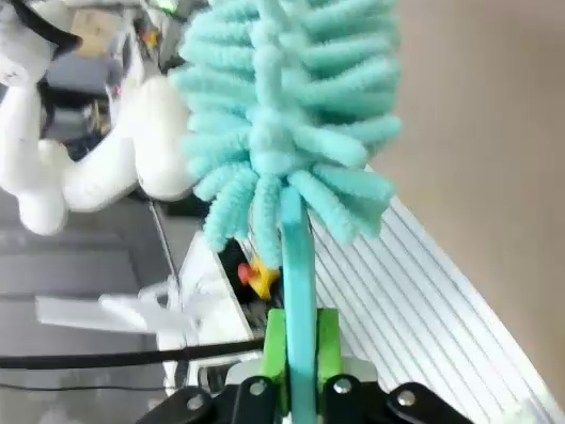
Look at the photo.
- Estimate depth: the point at (4, 111).
Options: 4.258 meters | 0.550 meters | 2.153 meters | 1.088 meters
- 0.550 meters
- distance from camera to the point at (93, 91)?
Options: 1.800 meters | 3.393 meters
- 3.393 meters
- In this picture, how far from the camera is the point at (240, 423)?
Options: 0.084 meters | 0.129 meters | 0.198 meters
- 0.084 meters
- distance from the point at (95, 245) to the point at (4, 111)?
Options: 2.038 meters | 3.220 meters
- 3.220 meters
- Now find how far the point at (217, 329) is from the point at (93, 91).
Options: 3.319 meters | 1.533 meters
- 3.319 meters
- Which one is closer up, the point at (217, 329) or the point at (417, 305)?
Options: the point at (417, 305) | the point at (217, 329)
- the point at (417, 305)
- Report the point-to-point distance between the point at (417, 305) and the point at (240, 423).
Options: 0.469 meters | 0.216 meters
- 0.469 meters
- Is it the point at (95, 245) or the point at (71, 285) that's farther from the camera?
Options: the point at (71, 285) | the point at (95, 245)
- the point at (95, 245)
